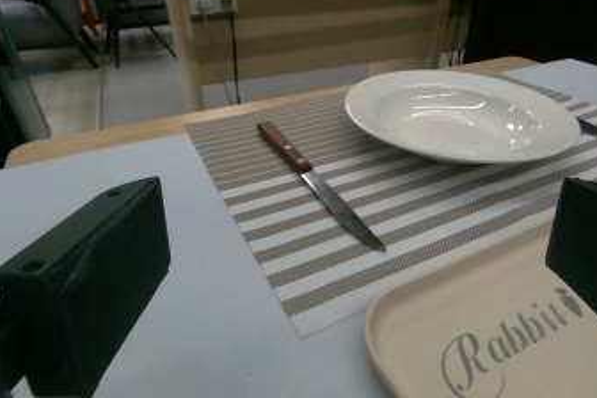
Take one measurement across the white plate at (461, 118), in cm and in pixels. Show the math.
Actual size ≈ 20.7 cm
Edges: (344, 106), (578, 128)
Apparent size = sqrt((578 - 344)^2 + (128 - 106)^2) = 235 px
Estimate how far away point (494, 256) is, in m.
0.245
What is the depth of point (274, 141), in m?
0.368
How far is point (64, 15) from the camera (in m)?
2.669
